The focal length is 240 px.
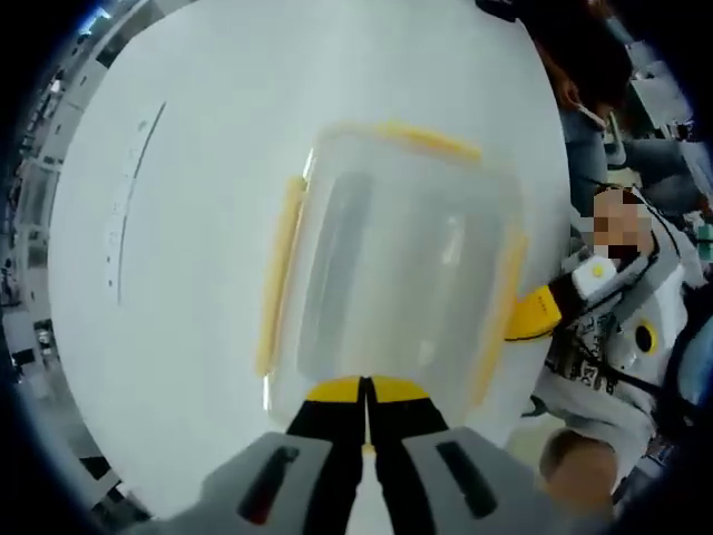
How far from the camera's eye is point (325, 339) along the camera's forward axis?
0.195m

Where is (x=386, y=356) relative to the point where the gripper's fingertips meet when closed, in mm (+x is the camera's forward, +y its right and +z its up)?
(73, 23, -28)

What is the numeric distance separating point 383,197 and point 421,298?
0.092 meters

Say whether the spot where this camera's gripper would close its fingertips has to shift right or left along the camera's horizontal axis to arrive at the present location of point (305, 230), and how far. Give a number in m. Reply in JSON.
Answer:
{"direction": "left", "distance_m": 0.045}

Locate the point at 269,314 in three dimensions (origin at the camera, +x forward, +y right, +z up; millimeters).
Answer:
(192, -82, -42)

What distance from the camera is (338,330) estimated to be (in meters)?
0.195

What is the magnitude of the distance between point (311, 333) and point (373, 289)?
0.218 ft

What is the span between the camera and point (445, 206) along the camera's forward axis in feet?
0.642

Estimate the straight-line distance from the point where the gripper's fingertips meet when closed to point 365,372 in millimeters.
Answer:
86

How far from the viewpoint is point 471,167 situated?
0.196 meters

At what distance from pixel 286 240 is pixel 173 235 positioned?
0.442ft

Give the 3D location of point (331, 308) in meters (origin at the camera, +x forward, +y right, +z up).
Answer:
(0.194, -0.026, -0.035)

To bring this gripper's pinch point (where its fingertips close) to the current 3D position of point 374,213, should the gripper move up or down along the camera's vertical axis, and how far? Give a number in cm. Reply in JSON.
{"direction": "up", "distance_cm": 9.5}

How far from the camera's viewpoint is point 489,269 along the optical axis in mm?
199

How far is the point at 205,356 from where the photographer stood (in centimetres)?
19.1

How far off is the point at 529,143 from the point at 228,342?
39.6cm

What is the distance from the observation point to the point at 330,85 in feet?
0.618

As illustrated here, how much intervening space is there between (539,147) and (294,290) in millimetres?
322

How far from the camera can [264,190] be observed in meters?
0.189

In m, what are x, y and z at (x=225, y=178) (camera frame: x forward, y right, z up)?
(0.187, -0.131, 0.085)

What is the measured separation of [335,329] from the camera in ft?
0.639

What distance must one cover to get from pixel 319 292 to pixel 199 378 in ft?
0.573
